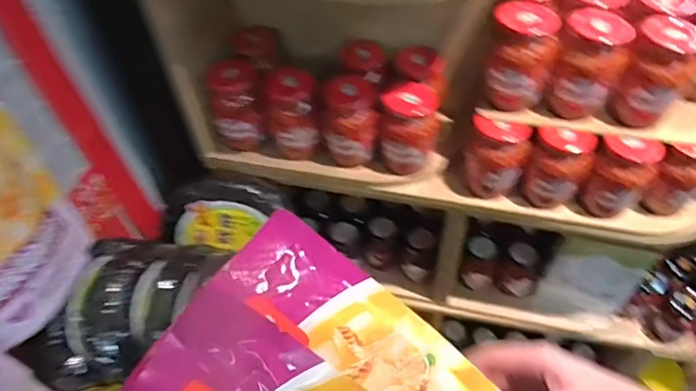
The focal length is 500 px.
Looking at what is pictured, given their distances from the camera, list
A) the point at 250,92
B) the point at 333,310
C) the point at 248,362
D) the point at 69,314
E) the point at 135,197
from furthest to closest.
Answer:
the point at 135,197, the point at 250,92, the point at 69,314, the point at 333,310, the point at 248,362

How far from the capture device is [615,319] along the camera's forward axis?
0.886 m

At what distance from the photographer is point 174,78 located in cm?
68.5

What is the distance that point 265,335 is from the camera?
0.290 meters

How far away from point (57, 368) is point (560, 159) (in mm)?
684

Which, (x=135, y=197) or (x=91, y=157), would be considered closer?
(x=91, y=157)

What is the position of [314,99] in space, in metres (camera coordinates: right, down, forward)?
(-0.044, -0.131, 0.701)

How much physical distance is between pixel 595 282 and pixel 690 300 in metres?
0.158

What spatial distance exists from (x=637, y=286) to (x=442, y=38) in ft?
1.754

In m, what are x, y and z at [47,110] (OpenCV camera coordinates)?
(-0.364, -0.103, 0.653)

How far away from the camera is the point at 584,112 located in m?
0.641

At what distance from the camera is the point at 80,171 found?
2.348 ft

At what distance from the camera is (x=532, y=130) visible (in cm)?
64.7

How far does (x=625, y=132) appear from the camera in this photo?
0.629 meters

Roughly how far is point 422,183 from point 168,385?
0.504 meters

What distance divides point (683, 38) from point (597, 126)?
0.137m

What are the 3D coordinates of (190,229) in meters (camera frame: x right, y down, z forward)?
(-0.242, 0.054, 0.799)

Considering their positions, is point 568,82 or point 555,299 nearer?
point 568,82

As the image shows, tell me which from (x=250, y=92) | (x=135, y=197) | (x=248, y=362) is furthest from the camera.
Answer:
(x=135, y=197)

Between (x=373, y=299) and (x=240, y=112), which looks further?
(x=240, y=112)

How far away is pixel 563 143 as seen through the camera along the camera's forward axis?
63.8cm

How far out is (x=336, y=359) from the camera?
1.099 feet

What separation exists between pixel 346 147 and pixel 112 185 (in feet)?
1.228
